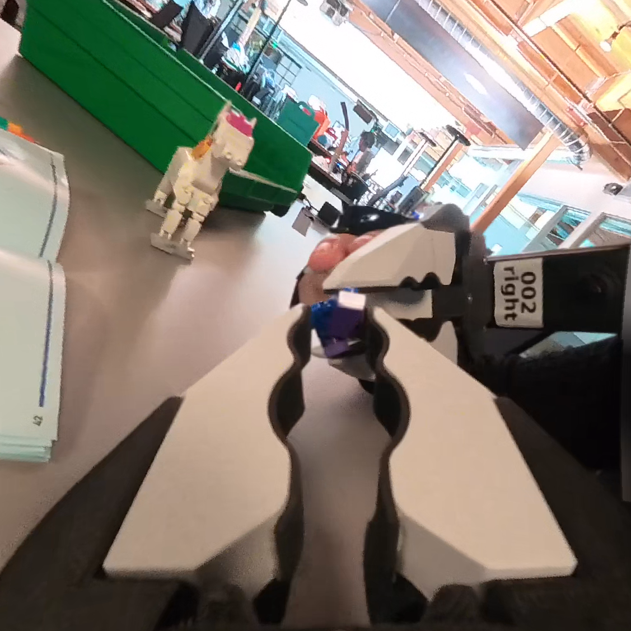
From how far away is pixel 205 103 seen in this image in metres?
0.471

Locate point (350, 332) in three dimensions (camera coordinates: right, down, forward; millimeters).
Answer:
(12, 7, 141)

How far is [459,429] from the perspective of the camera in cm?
8.3

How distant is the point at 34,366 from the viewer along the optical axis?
175 mm

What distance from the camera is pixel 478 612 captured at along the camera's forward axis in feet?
0.181

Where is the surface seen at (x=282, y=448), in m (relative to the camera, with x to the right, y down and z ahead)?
(-0.006, 0.025, 0.081)

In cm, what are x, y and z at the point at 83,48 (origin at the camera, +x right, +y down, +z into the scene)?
(-23.5, -26.7, 51.2)

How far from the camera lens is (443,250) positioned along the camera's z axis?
20.9cm

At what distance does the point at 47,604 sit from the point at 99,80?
562mm

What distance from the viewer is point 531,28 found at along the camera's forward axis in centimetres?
492.6

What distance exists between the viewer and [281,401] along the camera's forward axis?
0.097 meters

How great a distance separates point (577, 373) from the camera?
1.197 feet

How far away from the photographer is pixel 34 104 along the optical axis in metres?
0.441
